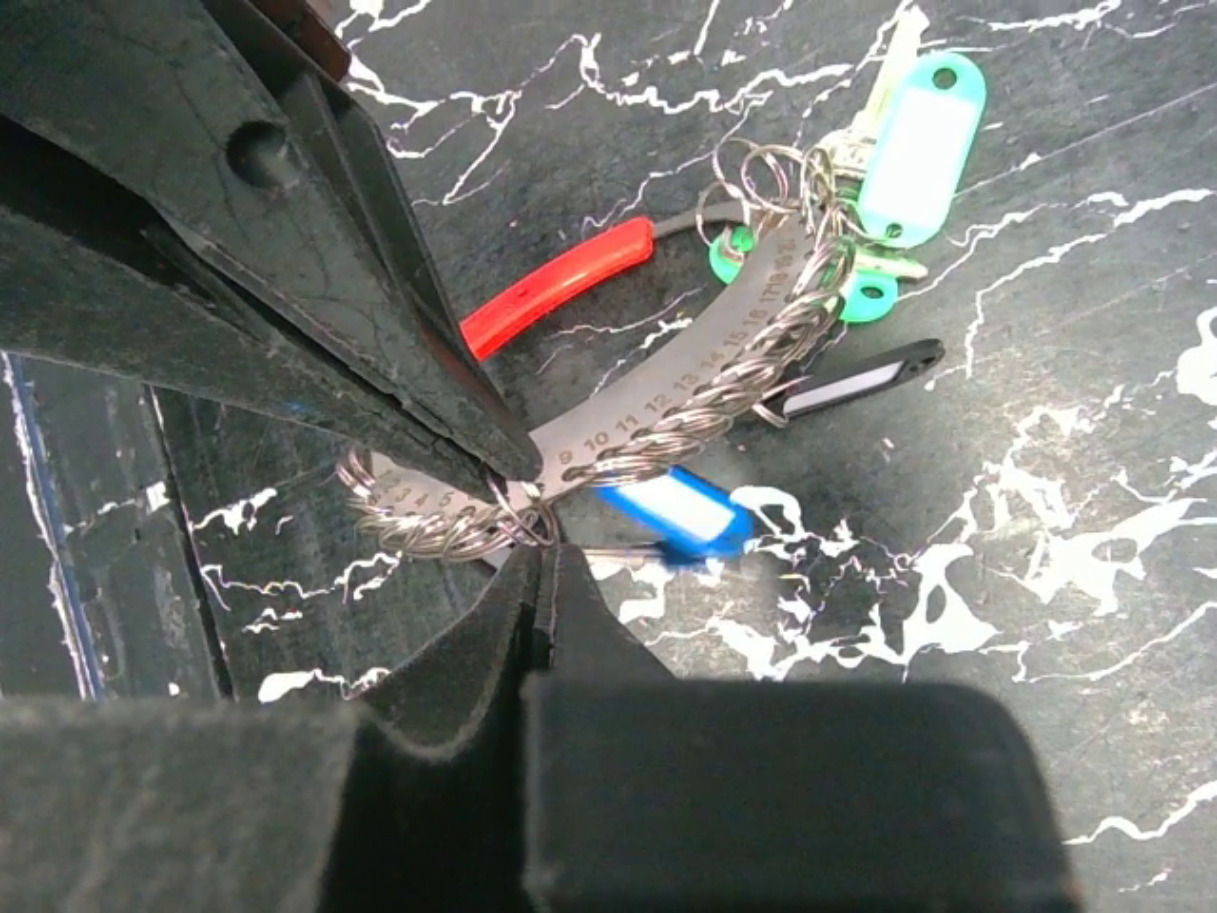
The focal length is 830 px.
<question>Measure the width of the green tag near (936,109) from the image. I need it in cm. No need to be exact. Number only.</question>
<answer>2</answer>
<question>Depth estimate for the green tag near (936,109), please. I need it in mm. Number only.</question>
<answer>207</answer>
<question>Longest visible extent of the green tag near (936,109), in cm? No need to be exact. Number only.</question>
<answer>5</answer>
